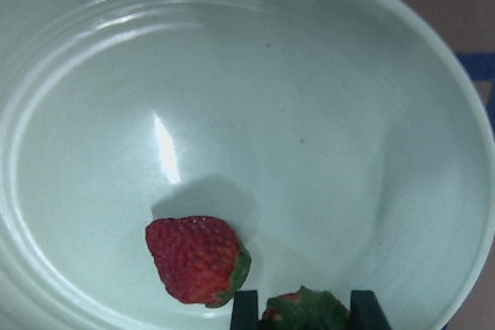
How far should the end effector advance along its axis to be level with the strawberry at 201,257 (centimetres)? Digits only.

1.3

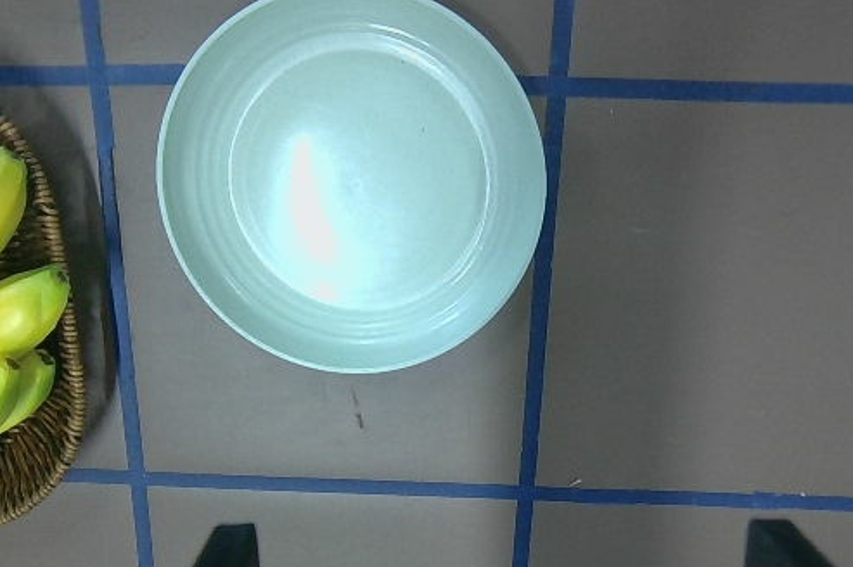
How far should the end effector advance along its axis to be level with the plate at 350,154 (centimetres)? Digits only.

28.3

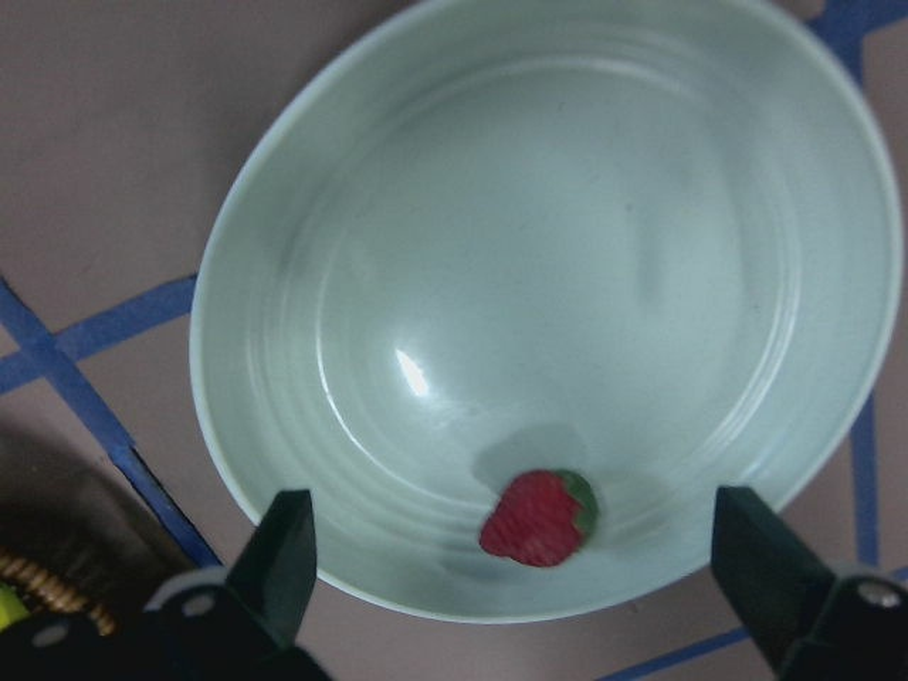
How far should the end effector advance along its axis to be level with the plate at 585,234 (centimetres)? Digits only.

4.1

